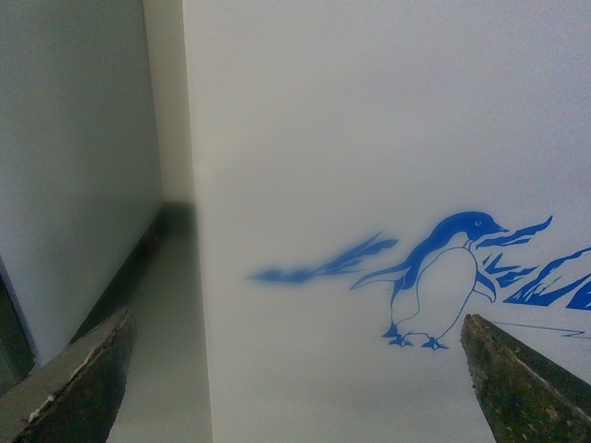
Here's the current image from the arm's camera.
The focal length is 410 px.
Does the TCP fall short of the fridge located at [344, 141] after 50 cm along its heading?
no

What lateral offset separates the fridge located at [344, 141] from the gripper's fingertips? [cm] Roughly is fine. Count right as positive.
5

